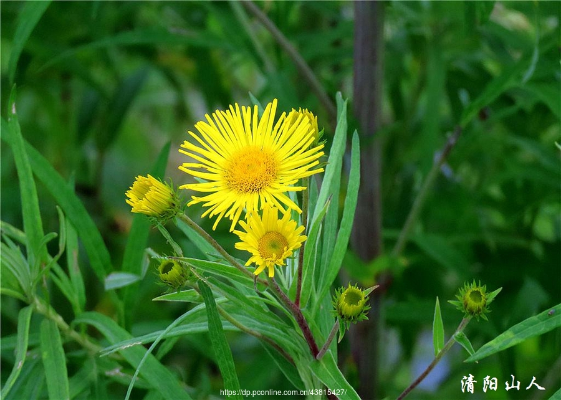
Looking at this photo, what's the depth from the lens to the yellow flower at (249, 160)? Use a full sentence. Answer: The depth at the yellow flower at (249, 160) is 22.1cm.
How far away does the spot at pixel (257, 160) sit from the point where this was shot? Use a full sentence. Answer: The depth at the spot at pixel (257, 160) is 22.1cm.
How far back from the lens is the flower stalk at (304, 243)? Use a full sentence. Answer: The distance between the camera and the flower stalk at (304, 243) comes out to 22.5cm.
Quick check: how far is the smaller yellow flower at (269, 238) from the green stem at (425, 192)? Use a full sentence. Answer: Measured point to point, the smaller yellow flower at (269, 238) and the green stem at (425, 192) are 14.4cm apart.
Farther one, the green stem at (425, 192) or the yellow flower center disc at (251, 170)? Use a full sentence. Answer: When the green stem at (425, 192) and the yellow flower center disc at (251, 170) are compared by camera distance, the farther is the green stem.
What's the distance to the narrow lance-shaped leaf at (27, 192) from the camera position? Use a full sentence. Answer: From the viewpoint of this photo, the narrow lance-shaped leaf at (27, 192) is 26.2cm away.
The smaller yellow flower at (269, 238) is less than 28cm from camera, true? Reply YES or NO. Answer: YES
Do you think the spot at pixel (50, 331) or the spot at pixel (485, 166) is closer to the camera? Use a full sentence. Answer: In the depth comparison of the spot at pixel (50, 331) and the spot at pixel (485, 166), the closer one is the spot at pixel (50, 331).
